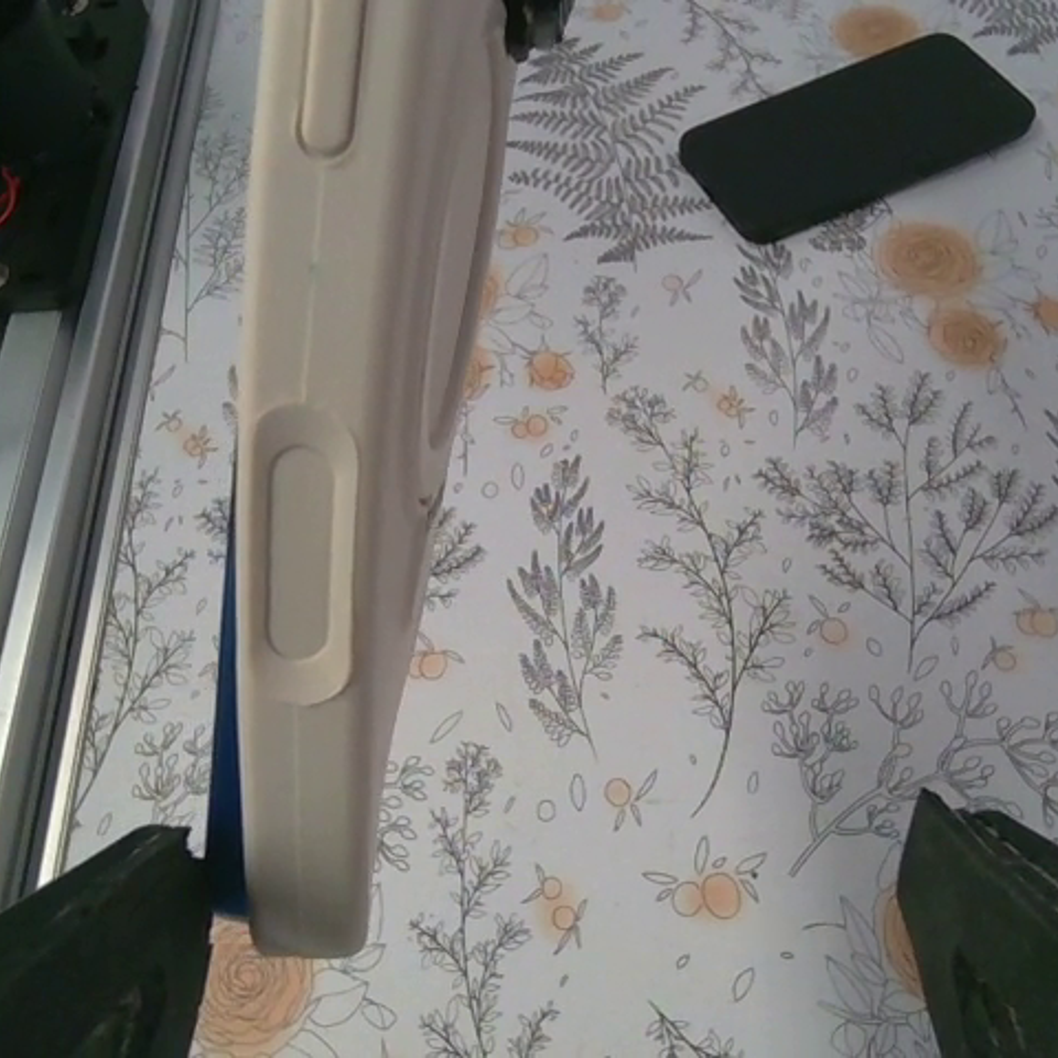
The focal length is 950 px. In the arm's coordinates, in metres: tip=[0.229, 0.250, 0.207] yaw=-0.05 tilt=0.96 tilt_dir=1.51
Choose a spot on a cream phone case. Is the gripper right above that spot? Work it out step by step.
Cream phone case: at (386, 71)
Where the gripper would land: (574, 999)
Offset right in the picture ≈ -0.013 m
Offset up in the picture ≈ 0.042 m
Picture right, in the arm's axes = (cos(yaw), sin(yaw)) = (cos(-0.05), sin(-0.05)) = (0.999, -0.050)
Picture up, in the arm's axes = (-sin(yaw), cos(yaw)) = (0.050, 0.999)
Move = offset right × picture right + offset up × picture up = -0.013 × (0.999, -0.050) + 0.042 × (0.050, 0.999) = (-0.011, 0.043) m
Goal = tip + move = (0.229, 0.250) + (-0.011, 0.043) = (0.218, 0.293) m
Distance to move = √((-0.011)² + 0.043²) = 0.044 m
Lined up (within 0.02 m)? 0.044 ≥ 0.02, so no
